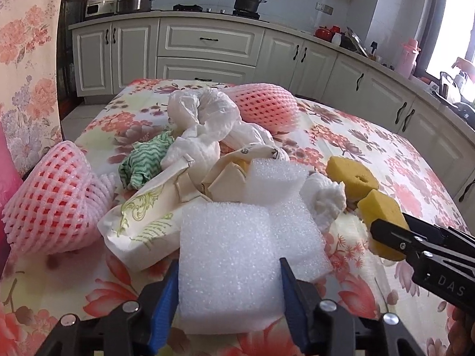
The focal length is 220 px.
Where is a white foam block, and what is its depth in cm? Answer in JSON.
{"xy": [229, 267], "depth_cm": 10.6}
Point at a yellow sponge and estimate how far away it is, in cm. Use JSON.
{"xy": [377, 205], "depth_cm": 16.7}
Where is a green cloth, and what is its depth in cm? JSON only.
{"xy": [141, 165], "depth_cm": 18.1}
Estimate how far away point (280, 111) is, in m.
0.28
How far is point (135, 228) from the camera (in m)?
0.14
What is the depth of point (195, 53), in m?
1.30
